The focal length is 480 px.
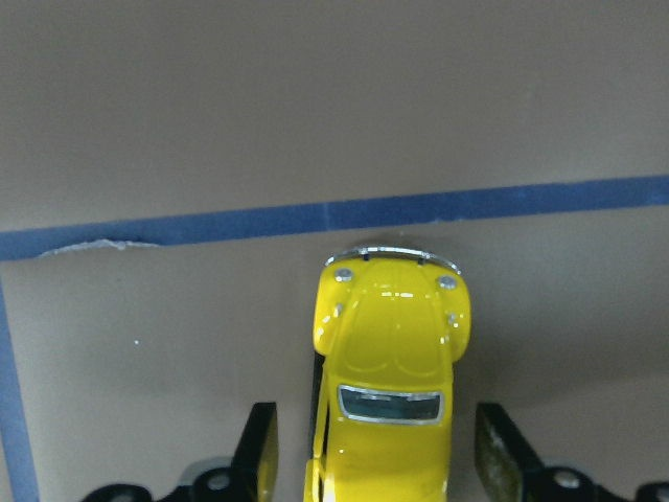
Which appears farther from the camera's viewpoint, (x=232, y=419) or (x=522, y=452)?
(x=232, y=419)

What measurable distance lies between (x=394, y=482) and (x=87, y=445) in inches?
4.44

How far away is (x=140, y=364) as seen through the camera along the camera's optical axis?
16.8 centimetres

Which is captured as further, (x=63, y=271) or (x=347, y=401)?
(x=63, y=271)

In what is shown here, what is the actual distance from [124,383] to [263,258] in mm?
66

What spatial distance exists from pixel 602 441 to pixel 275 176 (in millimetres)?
148

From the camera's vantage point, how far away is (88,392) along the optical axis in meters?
0.17

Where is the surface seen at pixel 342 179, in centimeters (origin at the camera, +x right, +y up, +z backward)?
(0.1, 2.3, -16.0)

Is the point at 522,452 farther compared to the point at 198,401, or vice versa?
the point at 198,401

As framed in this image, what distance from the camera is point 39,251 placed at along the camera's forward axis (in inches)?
6.44

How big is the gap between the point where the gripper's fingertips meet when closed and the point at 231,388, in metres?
0.05

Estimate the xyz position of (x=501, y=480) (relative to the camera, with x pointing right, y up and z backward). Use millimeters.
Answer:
(43, -62, -129)

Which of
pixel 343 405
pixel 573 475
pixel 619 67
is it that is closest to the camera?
pixel 573 475

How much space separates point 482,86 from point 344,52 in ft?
0.15

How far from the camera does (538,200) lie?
16.1 centimetres

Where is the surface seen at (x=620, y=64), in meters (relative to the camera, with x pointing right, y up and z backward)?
(0.091, 0.060, -0.155)

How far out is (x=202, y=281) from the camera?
0.17 metres

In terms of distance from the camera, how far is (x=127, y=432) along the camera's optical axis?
171mm

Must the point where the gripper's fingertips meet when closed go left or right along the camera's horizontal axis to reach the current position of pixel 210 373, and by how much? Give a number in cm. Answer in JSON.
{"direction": "left", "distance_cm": 5.7}

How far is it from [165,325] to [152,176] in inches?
2.01

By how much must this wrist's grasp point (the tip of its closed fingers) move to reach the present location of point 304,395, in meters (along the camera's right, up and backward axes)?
(-0.024, 0.008, -0.009)

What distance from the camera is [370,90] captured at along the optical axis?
15.7 centimetres

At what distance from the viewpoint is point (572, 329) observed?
0.545 feet

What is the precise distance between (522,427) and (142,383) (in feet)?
0.44

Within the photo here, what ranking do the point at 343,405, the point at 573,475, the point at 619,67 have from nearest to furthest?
the point at 573,475, the point at 343,405, the point at 619,67

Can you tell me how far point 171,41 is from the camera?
155 mm

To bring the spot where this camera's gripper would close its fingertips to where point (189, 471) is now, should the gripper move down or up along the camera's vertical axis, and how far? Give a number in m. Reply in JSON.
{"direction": "down", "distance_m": 0.020}
